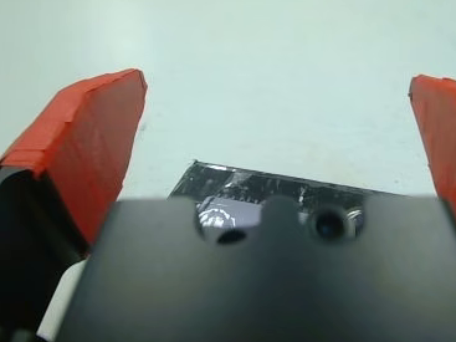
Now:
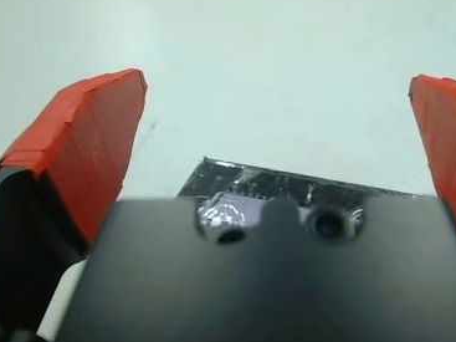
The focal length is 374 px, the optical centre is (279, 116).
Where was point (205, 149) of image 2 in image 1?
[197, 152]
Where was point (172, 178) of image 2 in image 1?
[162, 181]
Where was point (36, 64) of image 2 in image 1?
[27, 65]
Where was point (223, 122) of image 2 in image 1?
[217, 123]
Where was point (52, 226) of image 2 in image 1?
on the gripper
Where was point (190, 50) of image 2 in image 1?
[184, 50]
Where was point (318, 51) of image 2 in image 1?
[313, 50]
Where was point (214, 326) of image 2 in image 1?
on the gripper
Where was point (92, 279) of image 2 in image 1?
on the gripper
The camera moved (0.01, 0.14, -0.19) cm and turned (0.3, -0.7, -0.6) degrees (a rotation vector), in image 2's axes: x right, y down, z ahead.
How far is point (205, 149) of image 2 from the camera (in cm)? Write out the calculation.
In image 1: (197, 152)
Lens distortion: small
With the camera's turn undone = (197, 152) rotated by (-0.3, 0.7, 0.6) degrees = (201, 153)
Parallax in x = 201 - 205 = -4 px, too small to triangulate
Estimated depth ~ 20.1 cm
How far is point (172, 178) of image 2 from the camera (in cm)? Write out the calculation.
In image 1: (162, 181)
Lens distortion: small
With the camera's turn undone = (162, 181) rotated by (-0.3, 0.7, 0.6) degrees = (166, 182)
Parallax in x = 166 - 172 = -6 px, too small to triangulate
Estimated depth ~ 18.3 cm
